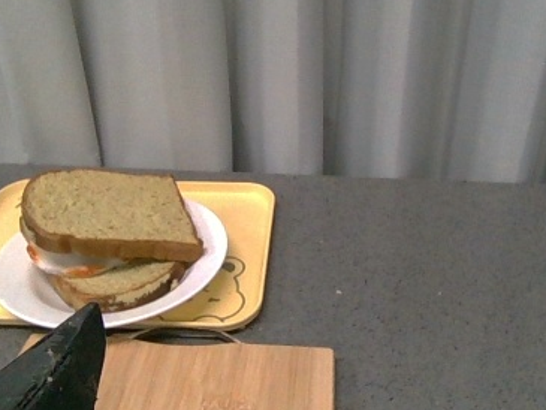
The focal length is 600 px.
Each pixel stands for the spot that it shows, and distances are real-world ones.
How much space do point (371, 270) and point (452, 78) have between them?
27.1 centimetres

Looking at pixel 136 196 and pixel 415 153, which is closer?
pixel 136 196

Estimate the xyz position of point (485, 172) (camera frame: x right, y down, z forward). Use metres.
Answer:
(0.258, -0.039, 0.716)

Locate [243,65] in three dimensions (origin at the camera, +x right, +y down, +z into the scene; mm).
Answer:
(-34, -161, 683)

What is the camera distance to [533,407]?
426 millimetres

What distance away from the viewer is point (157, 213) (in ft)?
1.704

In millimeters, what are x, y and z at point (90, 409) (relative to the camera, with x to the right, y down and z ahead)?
(-29, 32, 96)

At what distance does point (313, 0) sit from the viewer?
0.623m

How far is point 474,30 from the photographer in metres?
0.652

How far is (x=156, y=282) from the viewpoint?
0.492 m

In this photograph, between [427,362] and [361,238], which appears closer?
[427,362]

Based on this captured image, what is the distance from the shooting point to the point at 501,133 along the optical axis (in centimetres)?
68.3

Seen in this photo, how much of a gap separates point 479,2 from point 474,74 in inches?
3.16

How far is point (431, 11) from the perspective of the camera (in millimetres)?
627

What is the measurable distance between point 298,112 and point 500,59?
23.2cm

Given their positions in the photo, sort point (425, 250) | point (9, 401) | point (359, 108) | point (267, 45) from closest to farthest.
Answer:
point (9, 401)
point (425, 250)
point (267, 45)
point (359, 108)

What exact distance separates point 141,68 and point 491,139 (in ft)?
1.354

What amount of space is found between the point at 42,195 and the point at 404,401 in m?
0.334

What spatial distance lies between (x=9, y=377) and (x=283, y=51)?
1.981 ft

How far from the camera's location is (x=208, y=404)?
1.345 ft

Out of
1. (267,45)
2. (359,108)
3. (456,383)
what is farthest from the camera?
(359,108)

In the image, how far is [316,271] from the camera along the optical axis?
564 millimetres

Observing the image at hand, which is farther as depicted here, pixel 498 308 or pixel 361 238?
pixel 361 238
